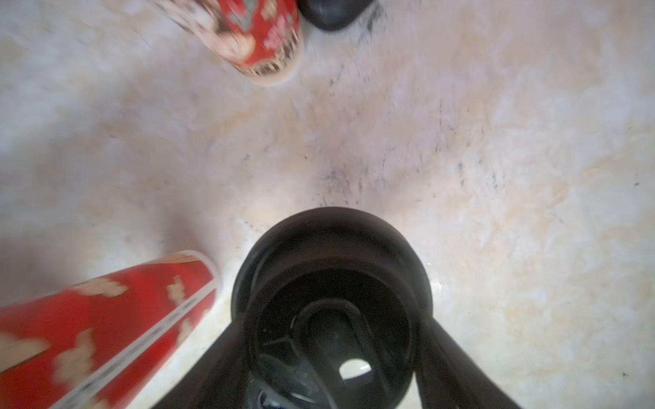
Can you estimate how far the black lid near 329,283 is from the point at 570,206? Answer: Around 22.3 centimetres
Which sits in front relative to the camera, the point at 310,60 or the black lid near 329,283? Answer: The black lid near 329,283
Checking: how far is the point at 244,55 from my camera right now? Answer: Around 14.2 centimetres
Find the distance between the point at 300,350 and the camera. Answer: Around 8.4 centimetres
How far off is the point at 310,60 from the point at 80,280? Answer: Around 29.3 centimetres
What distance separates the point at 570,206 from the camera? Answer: Around 18.7 centimetres
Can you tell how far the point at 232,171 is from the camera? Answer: Around 20.4 centimetres
